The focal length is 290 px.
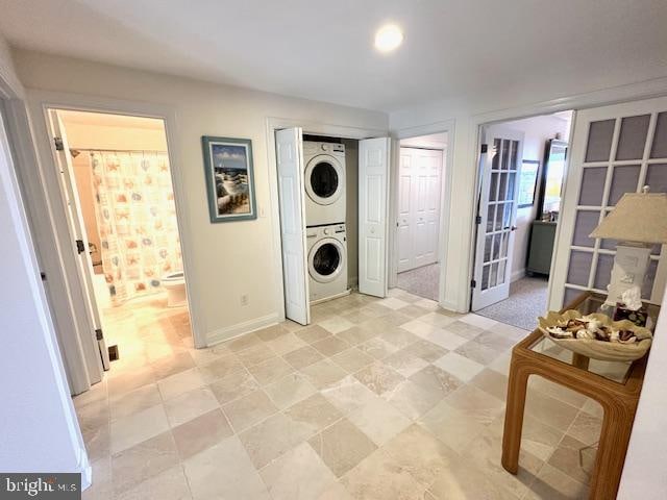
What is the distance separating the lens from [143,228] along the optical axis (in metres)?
3.83

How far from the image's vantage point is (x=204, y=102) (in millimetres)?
2385

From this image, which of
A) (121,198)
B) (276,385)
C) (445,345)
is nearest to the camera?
(276,385)

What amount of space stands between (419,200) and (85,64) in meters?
4.22

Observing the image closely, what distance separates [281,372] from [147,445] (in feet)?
3.02

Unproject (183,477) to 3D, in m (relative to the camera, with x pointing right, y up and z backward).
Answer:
(-0.75, -1.15, -1.46)

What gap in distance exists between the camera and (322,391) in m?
2.06

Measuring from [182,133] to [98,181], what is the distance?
6.62ft

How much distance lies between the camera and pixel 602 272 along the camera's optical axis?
90.0 inches

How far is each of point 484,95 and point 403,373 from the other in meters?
2.59

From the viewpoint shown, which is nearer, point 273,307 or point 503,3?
point 503,3

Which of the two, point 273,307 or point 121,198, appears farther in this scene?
point 121,198

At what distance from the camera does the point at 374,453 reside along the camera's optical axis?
157 cm

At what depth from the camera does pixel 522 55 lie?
1.95m

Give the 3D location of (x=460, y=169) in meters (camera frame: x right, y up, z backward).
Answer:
(1.32, 0.84, -3.02)

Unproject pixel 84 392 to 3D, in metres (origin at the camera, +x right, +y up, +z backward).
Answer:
(-1.80, -1.03, -2.11)

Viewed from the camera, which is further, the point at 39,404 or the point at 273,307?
the point at 273,307

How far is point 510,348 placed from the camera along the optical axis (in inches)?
99.7

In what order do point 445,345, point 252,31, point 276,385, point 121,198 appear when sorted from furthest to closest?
point 121,198 → point 445,345 → point 276,385 → point 252,31

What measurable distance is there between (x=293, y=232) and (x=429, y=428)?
6.39ft

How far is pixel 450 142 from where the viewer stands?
3.05 meters

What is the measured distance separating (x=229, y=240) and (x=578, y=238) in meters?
2.98

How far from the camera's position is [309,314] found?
9.91 ft
